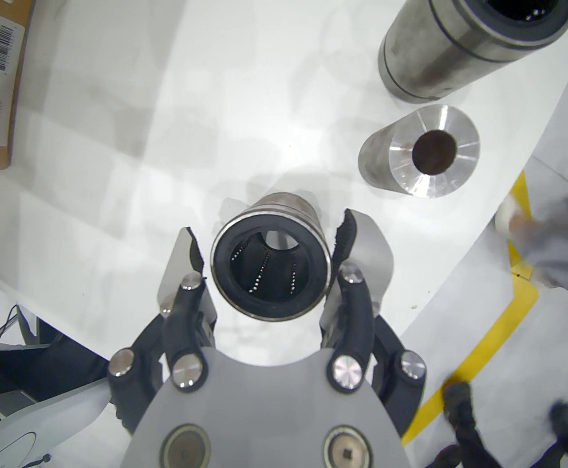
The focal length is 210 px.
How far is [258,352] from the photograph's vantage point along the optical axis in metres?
0.184

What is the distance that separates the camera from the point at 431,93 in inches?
4.11

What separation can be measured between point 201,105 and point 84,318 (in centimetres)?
24.0

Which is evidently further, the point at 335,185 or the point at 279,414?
the point at 335,185

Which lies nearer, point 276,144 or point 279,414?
point 279,414

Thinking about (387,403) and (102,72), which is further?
(102,72)

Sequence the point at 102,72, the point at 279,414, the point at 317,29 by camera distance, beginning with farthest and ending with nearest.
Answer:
1. the point at 102,72
2. the point at 317,29
3. the point at 279,414

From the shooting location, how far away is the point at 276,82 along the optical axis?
131mm

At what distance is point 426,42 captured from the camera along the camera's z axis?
0.077 metres

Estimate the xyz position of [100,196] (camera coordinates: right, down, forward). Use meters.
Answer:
(-0.143, -0.024, 0.170)

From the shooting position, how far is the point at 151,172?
15.9 cm

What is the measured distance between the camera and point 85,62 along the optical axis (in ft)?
0.477

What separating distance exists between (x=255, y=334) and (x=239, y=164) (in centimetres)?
14.1

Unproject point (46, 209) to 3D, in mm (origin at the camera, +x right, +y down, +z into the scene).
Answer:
(-208, -14, 182)

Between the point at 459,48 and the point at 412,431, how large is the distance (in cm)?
146.7

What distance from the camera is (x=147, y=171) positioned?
0.159 meters

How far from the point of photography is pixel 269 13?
0.399 ft

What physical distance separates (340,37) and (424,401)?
4.331 ft

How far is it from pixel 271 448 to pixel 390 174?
100 millimetres

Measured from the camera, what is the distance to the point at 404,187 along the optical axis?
89 mm

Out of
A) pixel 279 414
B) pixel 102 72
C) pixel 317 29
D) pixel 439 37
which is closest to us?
pixel 279 414

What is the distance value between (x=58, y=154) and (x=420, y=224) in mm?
287

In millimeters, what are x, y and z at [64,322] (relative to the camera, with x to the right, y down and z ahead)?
(-227, 107, 215)
